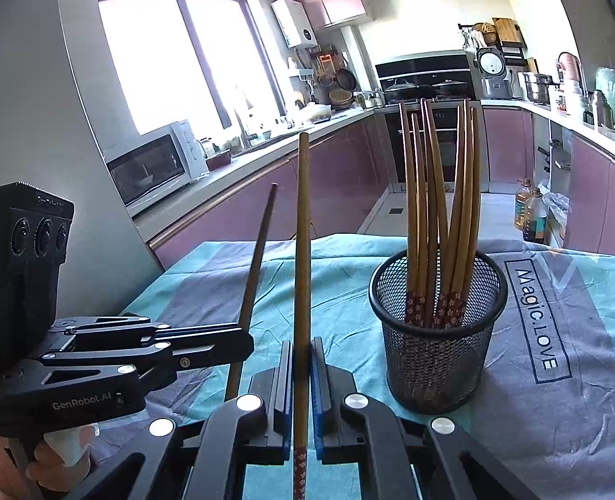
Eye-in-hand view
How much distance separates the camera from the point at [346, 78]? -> That's 2.33 meters.
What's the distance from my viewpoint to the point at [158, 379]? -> About 0.10 meters from the camera.
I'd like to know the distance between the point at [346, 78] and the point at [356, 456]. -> Best guess: 2.87 meters.
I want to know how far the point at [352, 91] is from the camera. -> The camera is 2.37 meters from the point at [352, 91].
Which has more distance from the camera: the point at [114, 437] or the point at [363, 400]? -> That's the point at [114, 437].
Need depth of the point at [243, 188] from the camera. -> 0.92 meters or so.
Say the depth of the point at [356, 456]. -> 0.06 meters from the camera.
